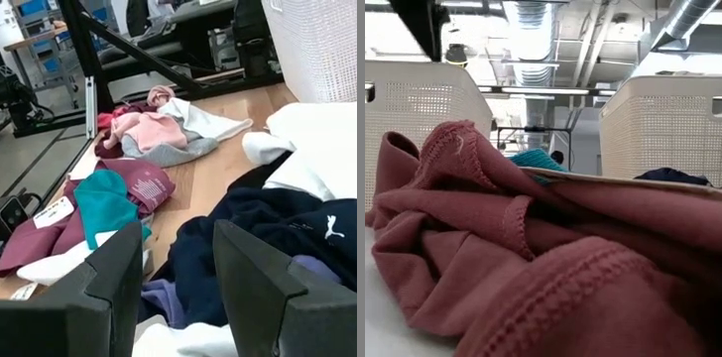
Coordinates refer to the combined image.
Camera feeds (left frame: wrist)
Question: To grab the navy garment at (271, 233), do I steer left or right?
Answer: Right.

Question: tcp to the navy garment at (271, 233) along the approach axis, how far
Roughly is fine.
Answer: 97 mm.

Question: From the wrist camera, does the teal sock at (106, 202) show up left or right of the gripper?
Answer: Left.

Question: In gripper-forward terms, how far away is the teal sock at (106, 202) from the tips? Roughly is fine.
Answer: 242 mm.

